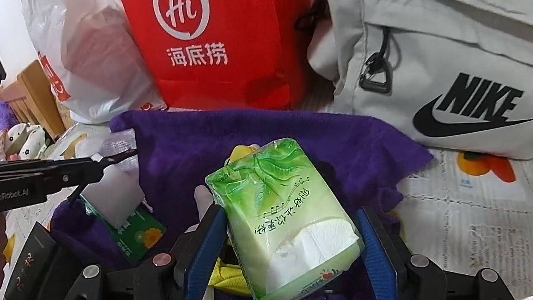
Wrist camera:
Query: What is the camera-frame offset (left/right, up/down, forward/back) of the red paper bag @ (219, 0) relative to the green plastic-wrapped tissue pack @ (281, 219)? Give it in cm.
Result: left by 7.0 centimeters, up by 18.0 centimeters and forward by 11.7 centimeters
Query: Does the green plastic-wrapped tissue pack stay within the width that fits between gripper fingers opened to 2 centimeters?
Result: no
